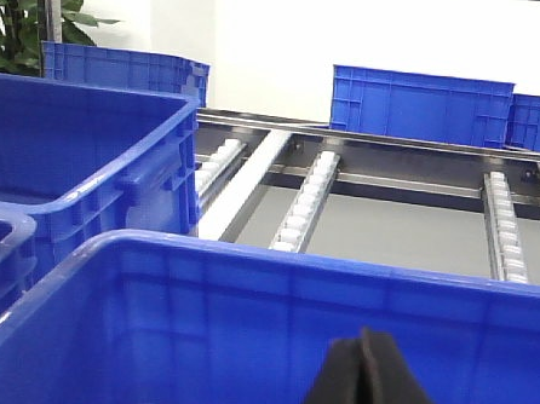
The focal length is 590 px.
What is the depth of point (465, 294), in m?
0.396
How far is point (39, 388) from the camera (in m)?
0.356
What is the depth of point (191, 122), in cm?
67.3
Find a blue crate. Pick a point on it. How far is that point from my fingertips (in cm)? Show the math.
Where the fingertips would meet: pixel (361, 380), depth ≈ 11.7 cm
Blue crate: pixel (448, 110), depth ≈ 128.6 cm
Ahead = object depth − fingertip depth = 128.6 − 11.7 = 116.9 cm
Right of the fingertips ≈ 19.5 cm
Down from the fingertips ≈ -26.8 cm
Distance = √(ahead² + right² + down²) = √(116.9² + 19.5² + (-26.8)²) = 121.5 cm
